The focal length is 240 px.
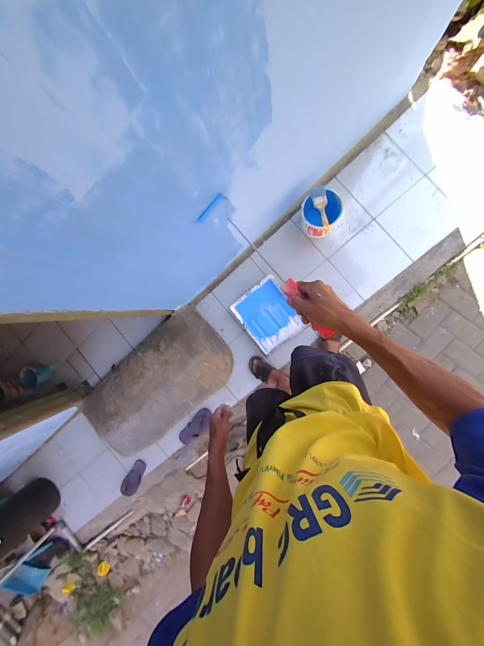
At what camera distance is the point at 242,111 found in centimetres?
55.6

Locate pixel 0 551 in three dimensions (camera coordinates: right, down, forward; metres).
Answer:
(-1.355, 1.278, 1.372)

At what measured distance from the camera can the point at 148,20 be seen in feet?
1.068

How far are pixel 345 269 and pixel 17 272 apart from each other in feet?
4.431

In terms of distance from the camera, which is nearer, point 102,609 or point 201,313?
point 201,313

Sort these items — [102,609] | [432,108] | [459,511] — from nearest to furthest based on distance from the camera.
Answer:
1. [459,511]
2. [432,108]
3. [102,609]

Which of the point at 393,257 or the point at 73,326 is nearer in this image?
the point at 393,257

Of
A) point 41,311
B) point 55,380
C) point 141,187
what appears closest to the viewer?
point 141,187

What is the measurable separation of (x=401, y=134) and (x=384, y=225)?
17.16 inches

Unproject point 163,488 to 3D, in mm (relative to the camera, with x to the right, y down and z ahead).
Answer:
(-539, 1126, 1672)

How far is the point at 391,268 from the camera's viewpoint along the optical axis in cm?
125.9

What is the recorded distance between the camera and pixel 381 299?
1.263m

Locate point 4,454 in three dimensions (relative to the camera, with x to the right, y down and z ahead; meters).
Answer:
(-1.350, 0.748, 1.394)

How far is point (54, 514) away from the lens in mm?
1676

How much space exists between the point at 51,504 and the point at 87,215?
2059mm

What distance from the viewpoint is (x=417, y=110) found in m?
1.206

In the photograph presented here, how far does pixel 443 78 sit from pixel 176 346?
1948mm

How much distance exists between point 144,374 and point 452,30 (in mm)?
2388

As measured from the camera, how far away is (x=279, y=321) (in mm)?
1325

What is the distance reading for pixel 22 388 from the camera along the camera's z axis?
5.299 ft

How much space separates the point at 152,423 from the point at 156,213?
1260mm

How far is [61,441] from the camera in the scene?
5.413 feet

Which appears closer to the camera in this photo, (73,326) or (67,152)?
(67,152)
